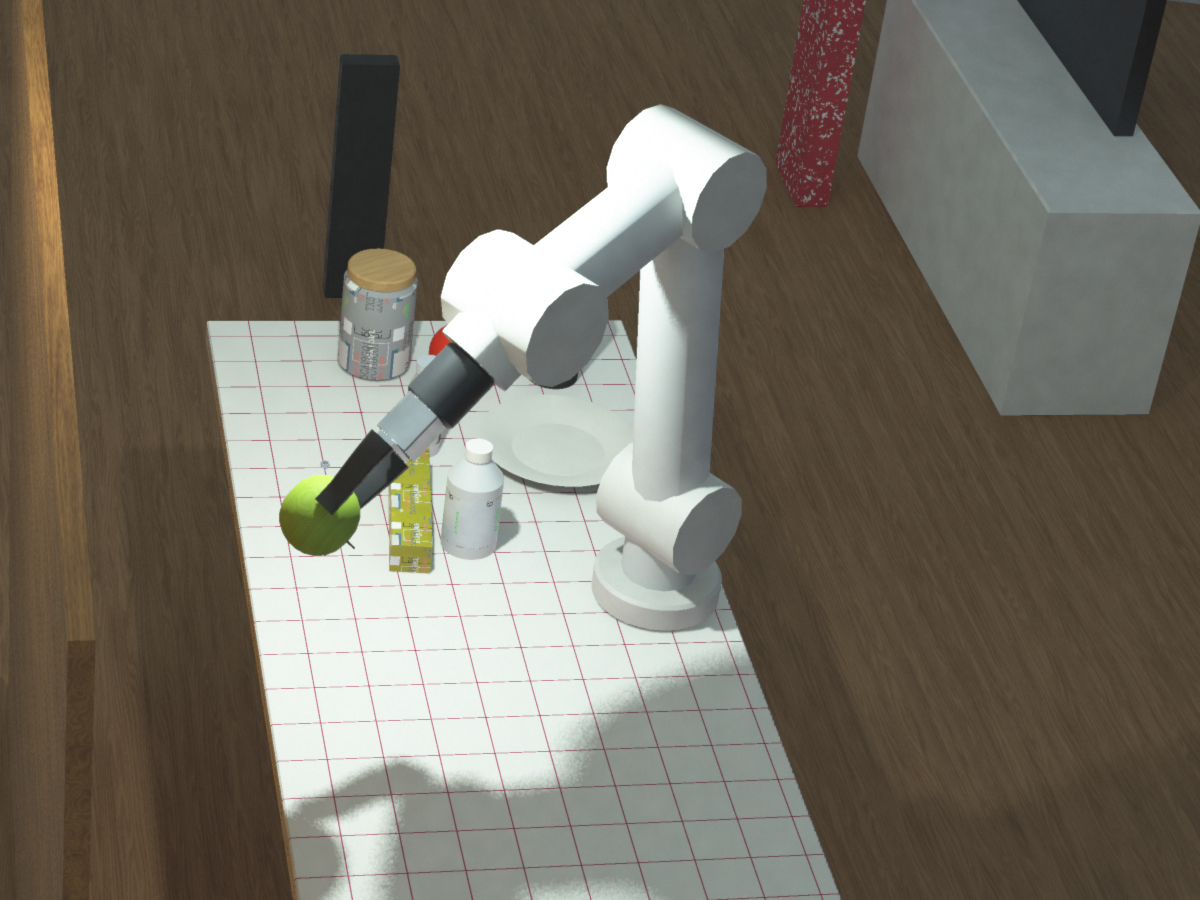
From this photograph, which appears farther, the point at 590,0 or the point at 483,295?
the point at 590,0

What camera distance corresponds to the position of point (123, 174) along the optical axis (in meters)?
5.072

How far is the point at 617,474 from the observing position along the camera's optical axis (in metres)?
3.085

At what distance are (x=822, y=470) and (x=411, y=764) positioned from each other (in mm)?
1774

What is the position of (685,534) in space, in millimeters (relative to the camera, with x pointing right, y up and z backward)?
(91, -90, -3044)

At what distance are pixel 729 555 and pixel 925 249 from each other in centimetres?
100.3

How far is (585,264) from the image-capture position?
8.853ft

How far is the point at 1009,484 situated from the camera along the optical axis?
4.577 metres

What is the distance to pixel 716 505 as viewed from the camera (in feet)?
10.045

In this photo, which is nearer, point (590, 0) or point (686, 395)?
point (686, 395)

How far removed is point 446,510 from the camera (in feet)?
10.397

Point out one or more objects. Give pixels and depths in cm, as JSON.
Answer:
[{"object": "plate", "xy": [555, 438], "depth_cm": 340.1}, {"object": "bottle", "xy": [472, 503], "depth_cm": 314.2}]

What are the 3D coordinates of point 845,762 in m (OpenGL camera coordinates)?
(0.339, -0.432, -3.945)

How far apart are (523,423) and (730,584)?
36.30 inches

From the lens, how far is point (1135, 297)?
183.35 inches

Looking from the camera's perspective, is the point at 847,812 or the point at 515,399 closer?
the point at 515,399

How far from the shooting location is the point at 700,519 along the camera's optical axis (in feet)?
10.012

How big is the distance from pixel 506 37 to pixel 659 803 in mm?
3087
